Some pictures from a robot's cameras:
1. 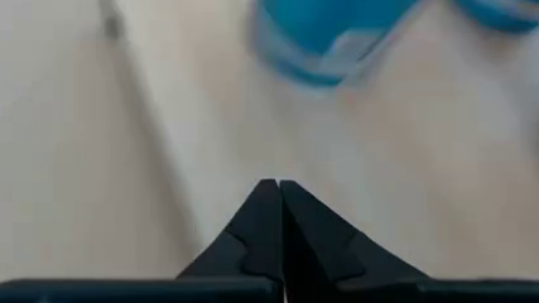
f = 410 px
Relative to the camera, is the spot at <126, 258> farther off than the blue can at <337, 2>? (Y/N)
Y.
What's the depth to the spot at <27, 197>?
14.5 cm, roughly.
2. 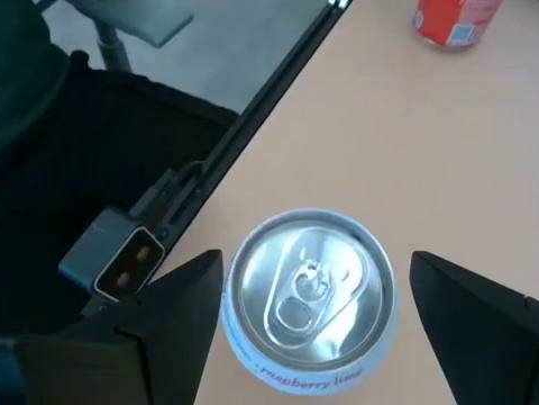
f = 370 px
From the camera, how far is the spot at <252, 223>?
Close to 26.8 cm.
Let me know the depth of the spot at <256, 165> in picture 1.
Roughly 13.2 cm from the viewpoint.
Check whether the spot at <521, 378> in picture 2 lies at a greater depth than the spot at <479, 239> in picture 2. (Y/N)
N.
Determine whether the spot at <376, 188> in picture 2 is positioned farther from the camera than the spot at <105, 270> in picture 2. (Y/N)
Y.
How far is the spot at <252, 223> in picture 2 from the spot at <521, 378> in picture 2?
Just about 21.5 cm.
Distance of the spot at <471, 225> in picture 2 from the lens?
About 26.0 cm.
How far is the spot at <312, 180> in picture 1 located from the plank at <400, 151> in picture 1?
About 3.4 cm apart.
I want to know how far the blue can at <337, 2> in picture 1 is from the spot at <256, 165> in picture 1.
About 5.5 cm, straight-line.
